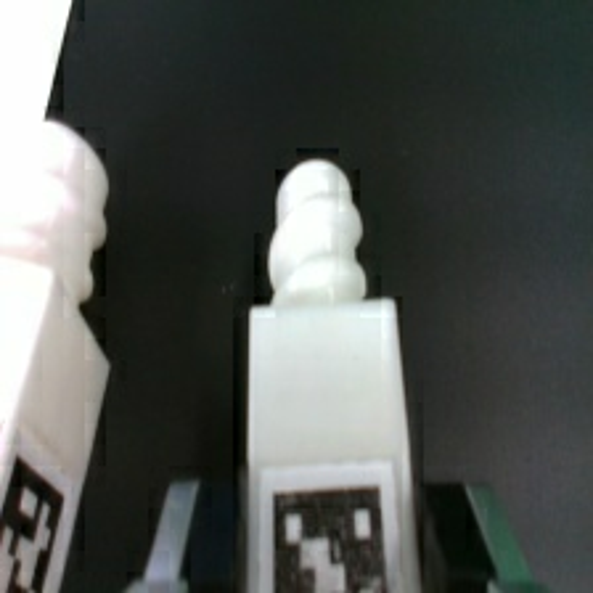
1. Looking at this photo, what's the depth of the point at (432,176)? I need it in centimetres. Round it.
13 centimetres
2. how far between the point at (538,467) and the point at (154,395)
I need it in centimetres. Round it.
10 centimetres
3. From this vantage point, how far off is the point at (154,395)? I need it in centimetres. Round it.
11 centimetres
